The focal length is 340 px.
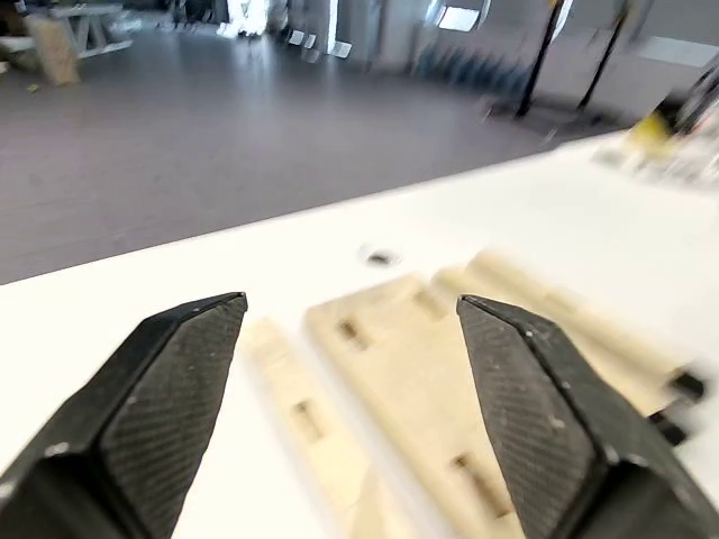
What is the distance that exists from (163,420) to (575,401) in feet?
0.23

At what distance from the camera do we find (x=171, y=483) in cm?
6.4

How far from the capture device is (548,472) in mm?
58

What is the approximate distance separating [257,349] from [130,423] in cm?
26.3

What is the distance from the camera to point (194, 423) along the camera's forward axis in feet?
0.24

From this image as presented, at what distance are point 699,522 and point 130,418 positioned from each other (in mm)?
80

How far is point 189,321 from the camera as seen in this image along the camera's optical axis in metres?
0.07

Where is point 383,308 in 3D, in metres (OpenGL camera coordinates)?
(0.024, -0.022, -0.370)

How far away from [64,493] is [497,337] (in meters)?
0.08

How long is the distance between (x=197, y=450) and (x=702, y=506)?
0.278 feet

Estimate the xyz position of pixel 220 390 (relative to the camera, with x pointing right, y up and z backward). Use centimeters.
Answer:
(-3.6, -2.6, -8.7)

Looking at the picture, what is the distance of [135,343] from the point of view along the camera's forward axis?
0.207 feet

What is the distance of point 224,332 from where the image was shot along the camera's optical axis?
88 mm

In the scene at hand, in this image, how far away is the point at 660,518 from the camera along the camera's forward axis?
43 mm

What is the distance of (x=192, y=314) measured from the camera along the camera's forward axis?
0.241 ft

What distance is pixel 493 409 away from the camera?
7.9 centimetres

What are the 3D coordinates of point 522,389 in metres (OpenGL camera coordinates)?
(0.031, -0.019, -0.065)
